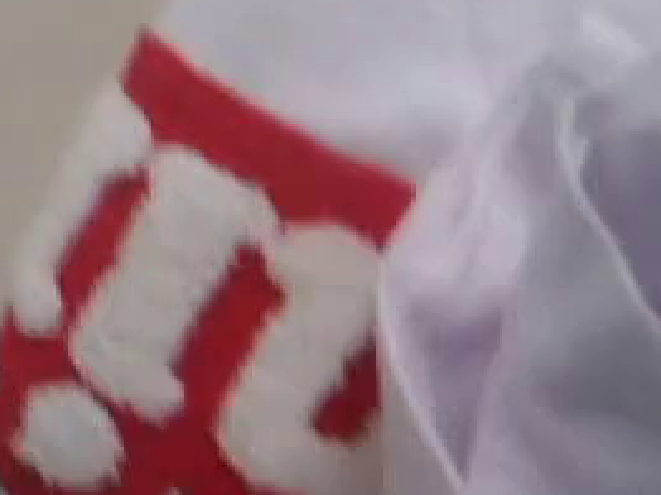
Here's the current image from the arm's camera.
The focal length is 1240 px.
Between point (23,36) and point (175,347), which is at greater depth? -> Point (23,36).
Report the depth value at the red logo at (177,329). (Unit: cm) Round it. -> Somewhere near 20 centimeters.
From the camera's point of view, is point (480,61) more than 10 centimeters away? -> Yes
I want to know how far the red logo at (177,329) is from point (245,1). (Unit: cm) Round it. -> Close to 7 centimeters.
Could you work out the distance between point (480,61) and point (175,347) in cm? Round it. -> Close to 7 centimeters.
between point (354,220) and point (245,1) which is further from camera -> Point (245,1) is deeper.
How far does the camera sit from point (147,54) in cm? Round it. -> Approximately 21 centimeters.
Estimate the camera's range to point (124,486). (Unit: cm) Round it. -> About 21 centimeters from the camera.
